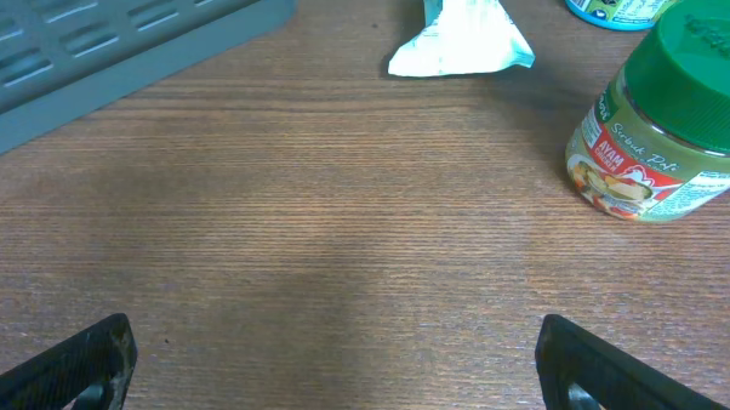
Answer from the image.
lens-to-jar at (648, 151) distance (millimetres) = 162
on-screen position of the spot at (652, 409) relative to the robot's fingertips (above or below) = below
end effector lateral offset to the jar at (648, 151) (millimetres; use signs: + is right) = 129
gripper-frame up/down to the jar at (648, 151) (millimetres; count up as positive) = 19
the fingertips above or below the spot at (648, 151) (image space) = below
